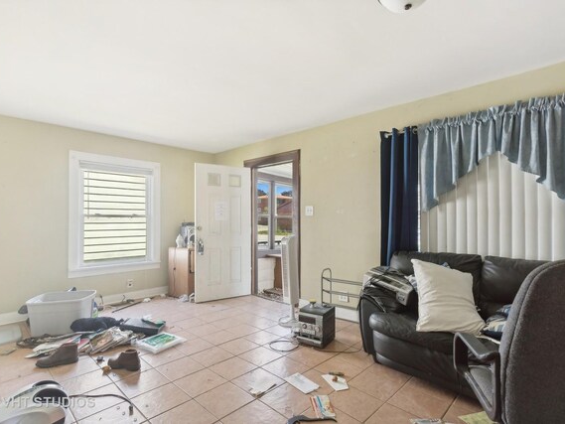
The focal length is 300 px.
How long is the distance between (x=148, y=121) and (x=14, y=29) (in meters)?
1.84

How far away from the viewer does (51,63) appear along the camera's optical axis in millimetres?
2293

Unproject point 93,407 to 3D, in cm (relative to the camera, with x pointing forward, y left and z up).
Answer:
(186, 121, -125)

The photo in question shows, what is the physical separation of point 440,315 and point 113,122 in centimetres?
409

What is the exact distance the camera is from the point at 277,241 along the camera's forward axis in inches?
236

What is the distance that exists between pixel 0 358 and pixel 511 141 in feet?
15.5

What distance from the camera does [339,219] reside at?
3.74 metres

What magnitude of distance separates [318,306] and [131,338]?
189cm

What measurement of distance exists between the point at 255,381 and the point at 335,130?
2.94 metres

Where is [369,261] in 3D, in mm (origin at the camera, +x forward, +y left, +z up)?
(3441, -994, -568)

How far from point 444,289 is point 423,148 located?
4.73 ft

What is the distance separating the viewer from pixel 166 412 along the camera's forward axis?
182 centimetres

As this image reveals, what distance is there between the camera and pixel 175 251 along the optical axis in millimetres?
4639

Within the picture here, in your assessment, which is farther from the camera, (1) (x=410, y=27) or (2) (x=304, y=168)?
(2) (x=304, y=168)

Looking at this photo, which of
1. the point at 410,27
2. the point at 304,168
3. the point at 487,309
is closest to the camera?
the point at 410,27

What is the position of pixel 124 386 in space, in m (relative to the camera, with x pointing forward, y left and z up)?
(2.11, 1.15, -1.27)

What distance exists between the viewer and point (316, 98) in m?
3.11

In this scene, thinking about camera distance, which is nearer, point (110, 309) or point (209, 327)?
point (209, 327)

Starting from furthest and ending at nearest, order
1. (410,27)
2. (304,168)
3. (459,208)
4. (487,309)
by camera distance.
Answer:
(304,168), (459,208), (487,309), (410,27)

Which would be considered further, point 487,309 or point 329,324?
point 329,324

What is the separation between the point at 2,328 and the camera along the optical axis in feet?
10.5

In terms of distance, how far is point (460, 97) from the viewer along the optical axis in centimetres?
291

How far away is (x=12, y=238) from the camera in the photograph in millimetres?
3413
